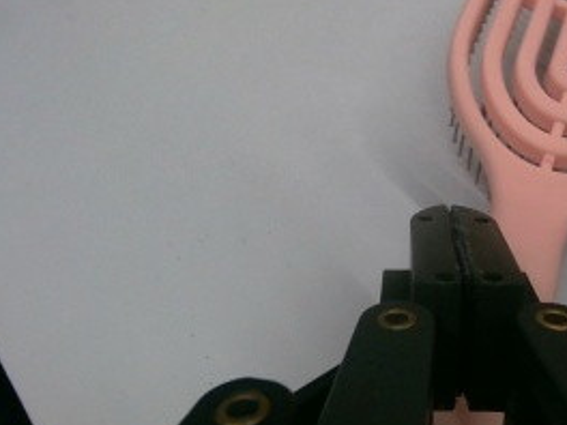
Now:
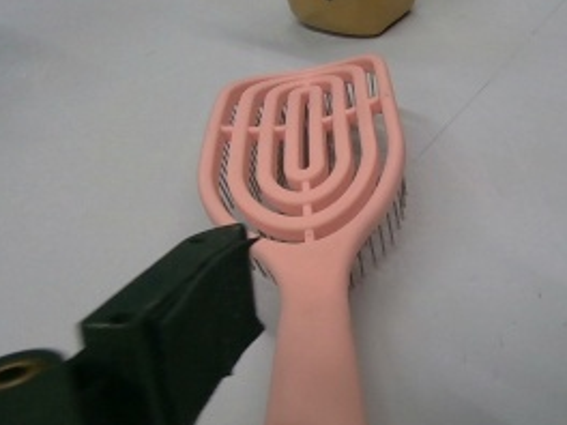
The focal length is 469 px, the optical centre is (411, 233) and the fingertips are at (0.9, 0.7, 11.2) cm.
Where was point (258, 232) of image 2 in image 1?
[494, 129]
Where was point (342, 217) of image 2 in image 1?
out of view
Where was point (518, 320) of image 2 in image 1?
out of view
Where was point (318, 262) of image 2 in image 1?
[546, 199]
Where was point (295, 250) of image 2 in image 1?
[525, 170]
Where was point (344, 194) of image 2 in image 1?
out of view
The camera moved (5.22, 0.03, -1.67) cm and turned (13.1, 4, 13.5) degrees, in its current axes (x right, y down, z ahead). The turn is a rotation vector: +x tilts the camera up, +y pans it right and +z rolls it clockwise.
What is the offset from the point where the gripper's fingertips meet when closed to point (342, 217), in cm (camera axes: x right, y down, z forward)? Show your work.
In image 1: out of view, so can't triangulate
Depth ≈ 15.0 cm
Right of the camera = (x − centre x) × depth / focal length = (342 − 411) × 15.0 / 469 = -2.2 cm
Down from the camera = (y − centre y) × depth / focal length = (217 − 233) × 15.0 / 469 = -0.5 cm
Offset = (right, down, depth) − fingertips = (-2.2, -0.5, 15.0) − (0.9, 0.7, 11.2) = (-3.1, -1.2, 3.8) cm
If I closed now, would that point be between the fingertips? no
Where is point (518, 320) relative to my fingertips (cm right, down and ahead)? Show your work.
In image 1: out of view, so can't triangulate
Depth ≈ 15.0 cm
Right of the camera = (x − centre x) × depth / focal length = (518 − 411) × 15.0 / 469 = 3.4 cm
Down from the camera = (y − centre y) × depth / focal length = (320 − 233) × 15.0 / 469 = 2.8 cm
Offset = (right, down, depth) − fingertips = (3.4, 2.8, 15.0) − (0.9, 0.7, 11.2) = (2.5, 2.1, 3.8) cm
If I closed now, would that point be between the fingertips? no
